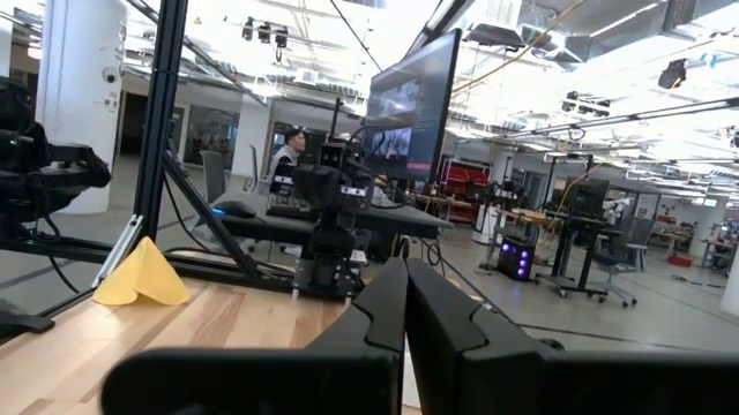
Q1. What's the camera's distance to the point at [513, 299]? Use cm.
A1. 398.5 centimetres

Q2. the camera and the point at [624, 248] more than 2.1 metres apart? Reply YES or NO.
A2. YES

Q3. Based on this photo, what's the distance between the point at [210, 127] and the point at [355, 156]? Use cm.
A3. 510.0 centimetres

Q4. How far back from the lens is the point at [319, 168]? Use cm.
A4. 59.9 centimetres

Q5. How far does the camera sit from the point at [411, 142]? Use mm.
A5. 1154 millimetres

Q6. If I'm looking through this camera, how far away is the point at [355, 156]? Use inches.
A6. 26.6 inches

